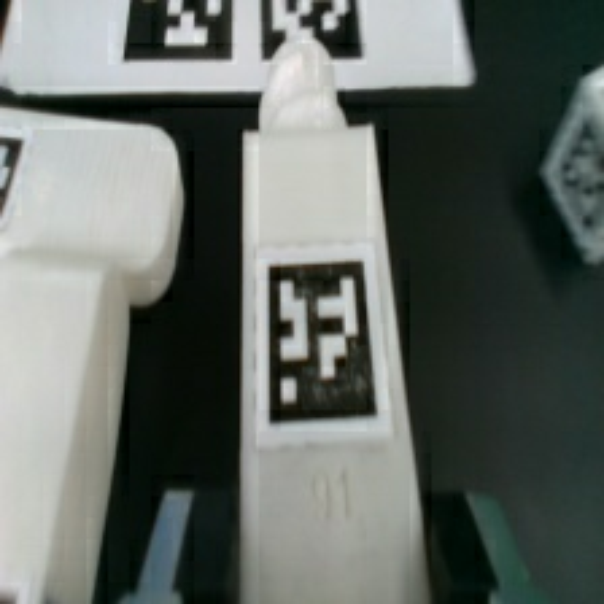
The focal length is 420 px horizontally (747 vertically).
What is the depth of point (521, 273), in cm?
17.3
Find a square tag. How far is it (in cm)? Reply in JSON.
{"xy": [198, 31], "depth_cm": 20.4}
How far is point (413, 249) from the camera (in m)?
0.17
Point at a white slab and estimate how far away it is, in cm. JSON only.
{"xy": [52, 47], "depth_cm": 19.5}
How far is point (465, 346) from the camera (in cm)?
16.2
